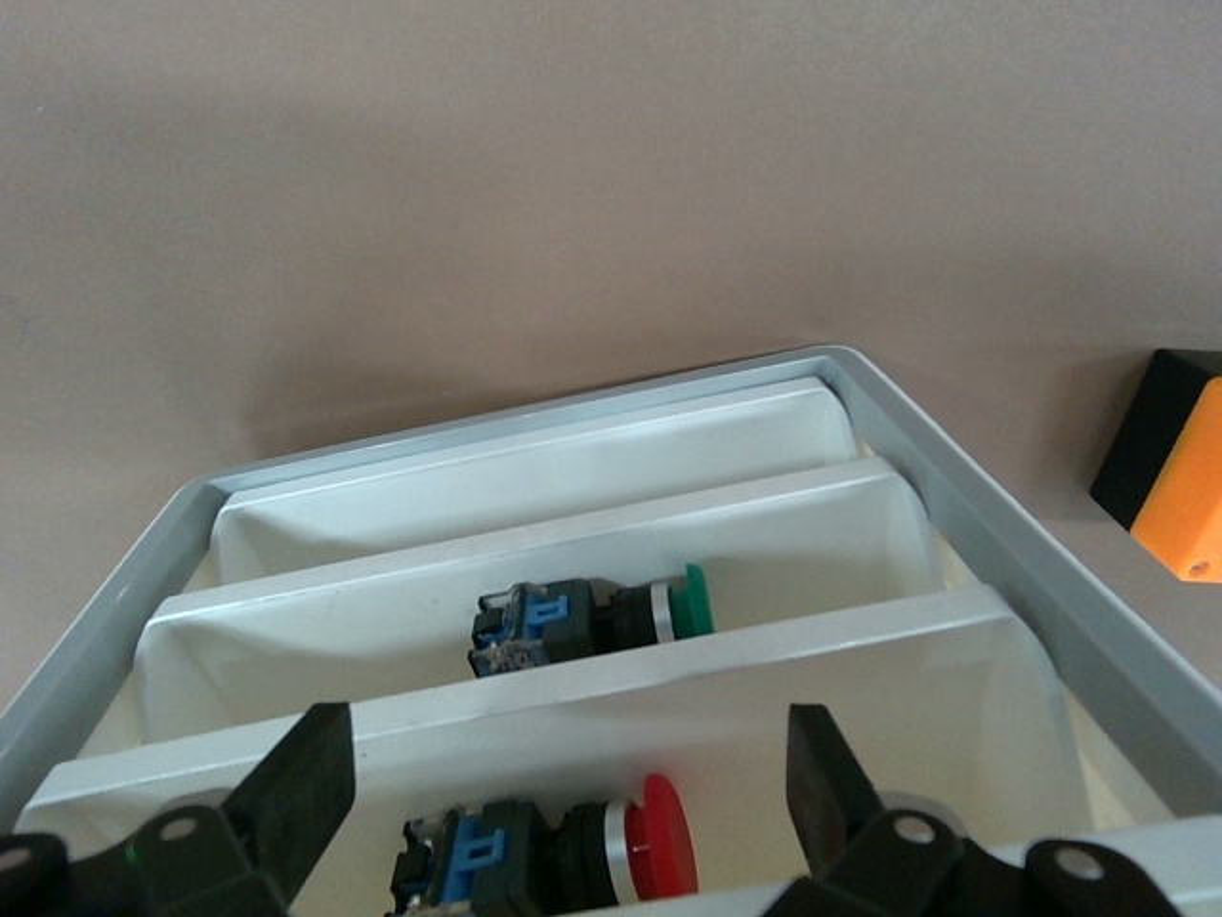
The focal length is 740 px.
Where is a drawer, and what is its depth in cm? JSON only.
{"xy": [573, 497], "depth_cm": 31.2}
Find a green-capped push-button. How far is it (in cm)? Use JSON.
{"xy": [592, 616], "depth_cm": 24.0}
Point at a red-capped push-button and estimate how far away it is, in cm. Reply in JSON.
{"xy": [554, 854], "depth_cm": 19.2}
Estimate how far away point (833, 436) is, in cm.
29.3
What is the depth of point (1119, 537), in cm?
36.7
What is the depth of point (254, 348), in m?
0.301
